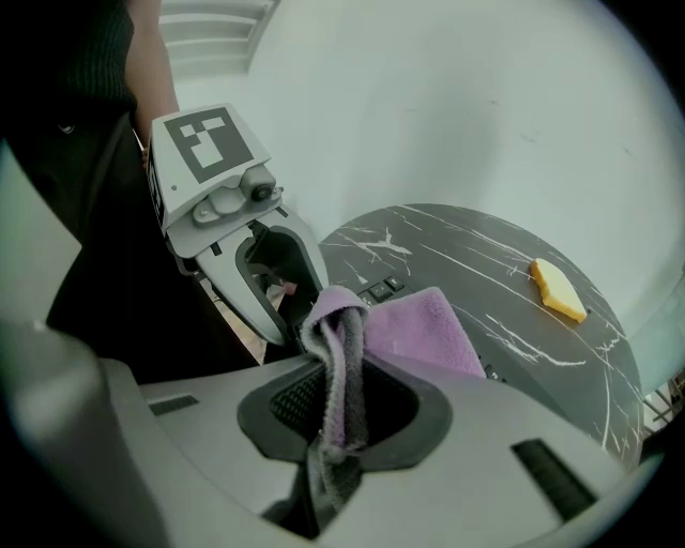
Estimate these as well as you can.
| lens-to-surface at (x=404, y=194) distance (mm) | 585 |
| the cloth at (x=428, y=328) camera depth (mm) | 107 |
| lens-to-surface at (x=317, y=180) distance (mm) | 805 |
